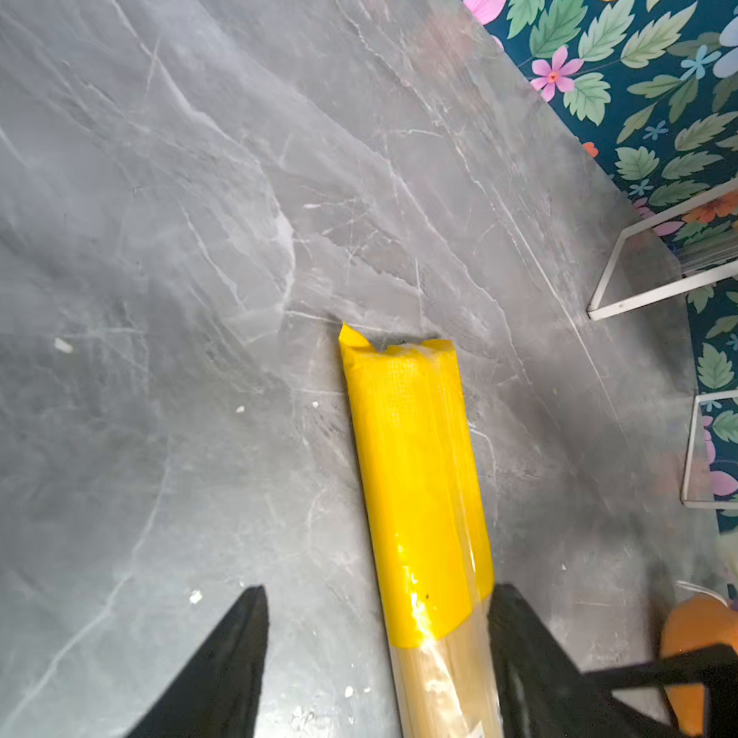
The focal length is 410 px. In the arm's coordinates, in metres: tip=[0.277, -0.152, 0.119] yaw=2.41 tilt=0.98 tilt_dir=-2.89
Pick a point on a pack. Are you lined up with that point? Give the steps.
Pack: at (414, 472)
Where the gripper would land if lowered straight down: (214, 567)
Gap right in the picture ≈ 0.090 m
Gap up in the picture ≈ 0.038 m
Picture right, in the arm's axes = (cos(yaw), sin(yaw)) = (cos(2.41), sin(2.41)) = (-0.744, 0.668)
Picture up, in the arm's axes = (-sin(yaw), cos(yaw)) = (-0.668, -0.744)
Move = gap right × picture right + gap up × picture up = 0.090 × (-0.744, 0.668) + 0.038 × (-0.668, -0.744) = (-0.092, 0.032) m
New position = tip + move = (0.277, -0.152) + (-0.092, 0.032) = (0.185, -0.120) m
Length of the move = √((-0.092)² + 0.032²) = 0.097 m
Lined up (within 0.02 m)? 0.097 ≥ 0.02, so no
